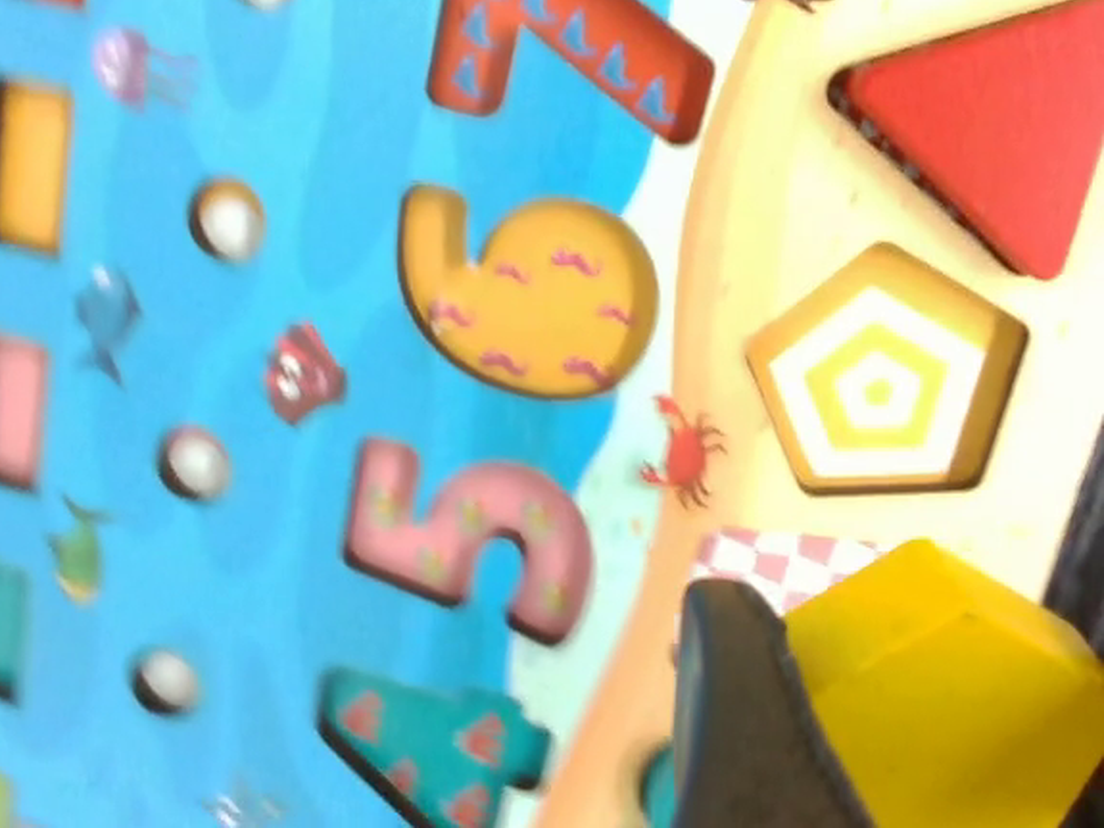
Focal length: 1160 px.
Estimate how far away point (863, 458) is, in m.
0.16
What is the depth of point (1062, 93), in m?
0.14
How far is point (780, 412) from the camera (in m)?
0.16
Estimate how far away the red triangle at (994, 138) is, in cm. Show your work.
True span ≈ 3.1 cm
Edge pixels: (963, 34), (1035, 275)
Span in pixels = √((1035 - 963)² + (275 - 34)²) = 252 px
Distance = focal length × true span / span in pixels = 1160 × 3.1 / 252 = 14.3 cm
